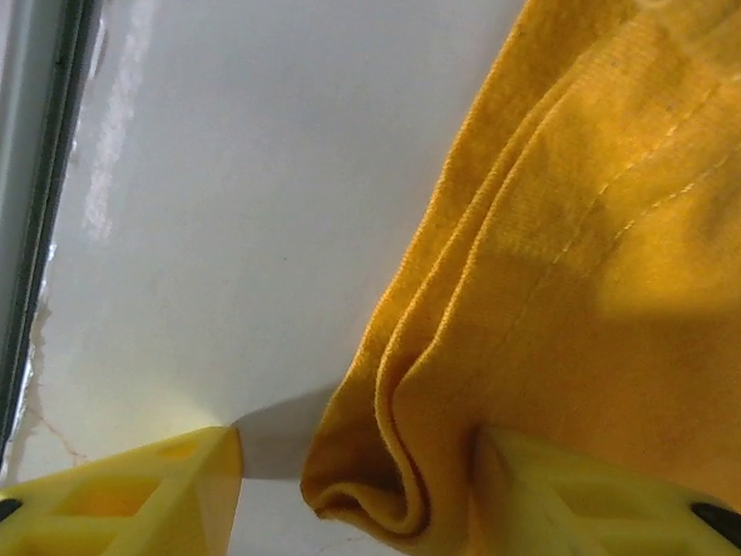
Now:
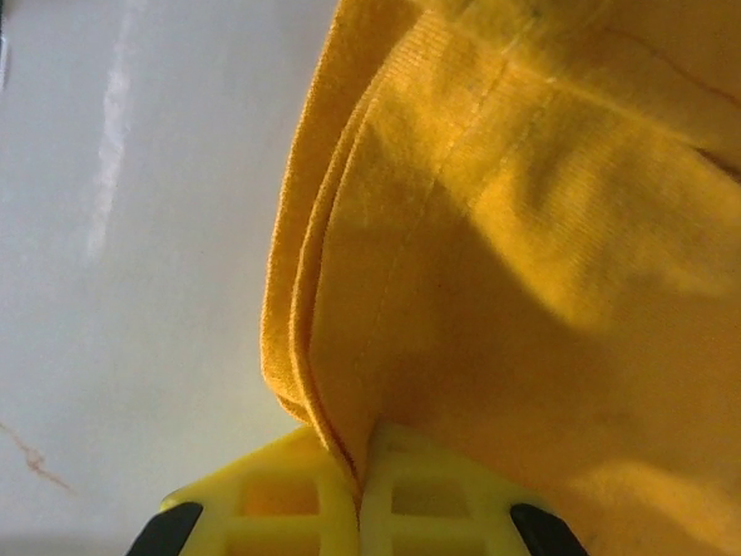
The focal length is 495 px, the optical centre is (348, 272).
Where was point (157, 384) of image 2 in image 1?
[219, 392]
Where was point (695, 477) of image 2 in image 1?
out of view
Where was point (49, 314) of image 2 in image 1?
[114, 314]
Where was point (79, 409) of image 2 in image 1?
[135, 415]
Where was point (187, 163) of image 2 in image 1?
[278, 164]
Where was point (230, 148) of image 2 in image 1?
[325, 151]
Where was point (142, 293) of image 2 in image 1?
[215, 297]
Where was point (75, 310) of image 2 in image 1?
[142, 312]
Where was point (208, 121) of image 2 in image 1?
[306, 121]
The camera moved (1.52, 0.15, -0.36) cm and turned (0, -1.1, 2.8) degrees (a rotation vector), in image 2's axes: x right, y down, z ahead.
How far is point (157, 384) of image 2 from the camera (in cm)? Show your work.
Match in image 1: (219, 392)
Lens distortion: small
With the camera's turn undone = (219, 392) rotated by (0, 1.1, -2.8) degrees = (235, 397)
Parallax in x = 235 - 157 = 78 px
Pixels from centre = 235 - 348 = -113 px
Depth = (focal length * move right - pixels from centre * move ahead) / parallax = (495 * 1.52 - (-113) * (-0.36)) / 78 = (752.4 - 40.68) / 78 = 711.72 / 78 = 9.1 cm
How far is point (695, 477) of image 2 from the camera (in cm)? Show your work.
Match in image 1: out of view, so can't triangulate
Depth by eye ~ 9.5 cm
